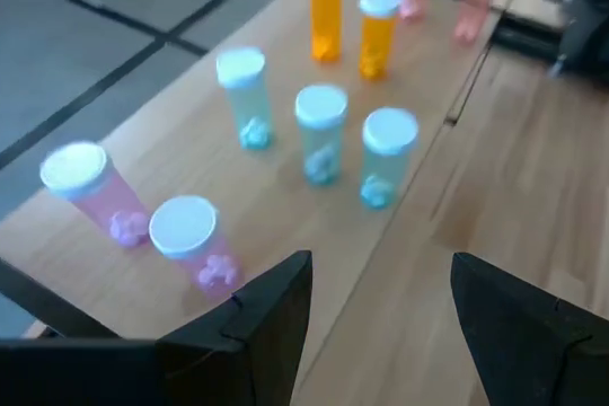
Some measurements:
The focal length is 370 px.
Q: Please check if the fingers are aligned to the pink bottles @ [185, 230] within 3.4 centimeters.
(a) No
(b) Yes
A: a
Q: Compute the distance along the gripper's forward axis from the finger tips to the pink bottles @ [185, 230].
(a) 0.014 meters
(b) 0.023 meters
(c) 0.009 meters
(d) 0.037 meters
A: d
